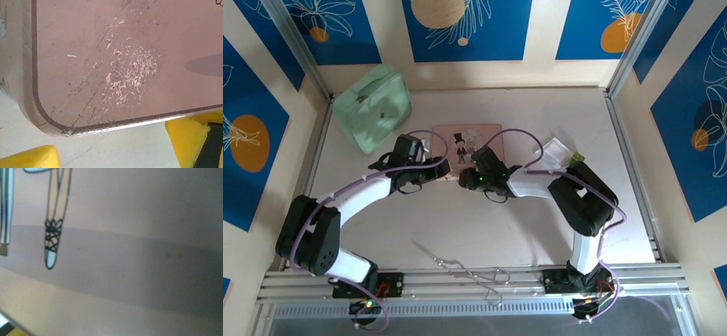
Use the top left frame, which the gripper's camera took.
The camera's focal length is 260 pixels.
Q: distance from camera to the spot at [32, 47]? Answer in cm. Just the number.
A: 8.2
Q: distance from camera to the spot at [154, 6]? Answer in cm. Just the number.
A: 10.2
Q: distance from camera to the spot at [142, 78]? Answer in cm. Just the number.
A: 10.1
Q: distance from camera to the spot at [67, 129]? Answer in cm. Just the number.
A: 8.7
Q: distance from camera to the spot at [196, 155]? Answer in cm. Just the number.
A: 13.3
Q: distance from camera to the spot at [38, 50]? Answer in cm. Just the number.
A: 8.2
